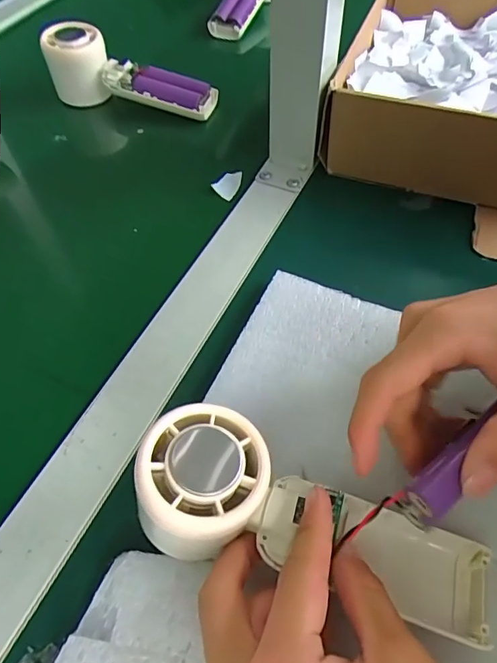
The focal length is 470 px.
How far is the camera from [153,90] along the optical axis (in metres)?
0.447

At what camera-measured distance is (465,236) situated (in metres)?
0.349

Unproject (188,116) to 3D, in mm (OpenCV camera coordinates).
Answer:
(-57, -205, 448)

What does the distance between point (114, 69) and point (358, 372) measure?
1.240 feet

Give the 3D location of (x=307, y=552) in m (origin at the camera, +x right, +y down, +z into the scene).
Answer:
(0.023, 0.084, 0.175)

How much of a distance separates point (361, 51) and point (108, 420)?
0.361 m

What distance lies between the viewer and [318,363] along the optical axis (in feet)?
0.931

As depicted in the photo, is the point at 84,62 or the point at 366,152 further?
the point at 84,62

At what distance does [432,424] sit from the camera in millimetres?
240

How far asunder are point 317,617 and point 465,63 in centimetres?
40.9

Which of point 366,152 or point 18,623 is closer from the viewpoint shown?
point 18,623

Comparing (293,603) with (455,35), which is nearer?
(293,603)

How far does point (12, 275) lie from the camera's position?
0.635 meters

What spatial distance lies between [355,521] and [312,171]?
285 mm

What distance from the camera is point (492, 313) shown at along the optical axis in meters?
0.193

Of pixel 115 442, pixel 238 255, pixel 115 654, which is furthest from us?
pixel 238 255

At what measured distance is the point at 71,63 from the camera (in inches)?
17.43

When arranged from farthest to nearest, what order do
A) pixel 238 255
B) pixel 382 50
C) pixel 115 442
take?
pixel 382 50
pixel 238 255
pixel 115 442

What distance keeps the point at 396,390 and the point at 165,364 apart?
15.6cm

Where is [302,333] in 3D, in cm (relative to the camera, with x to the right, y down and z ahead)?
(3.4, 0.1, 29.4)

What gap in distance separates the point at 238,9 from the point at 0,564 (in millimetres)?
624

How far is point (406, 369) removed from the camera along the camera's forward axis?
0.193 meters

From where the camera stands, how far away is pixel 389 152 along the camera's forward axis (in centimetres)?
35.6
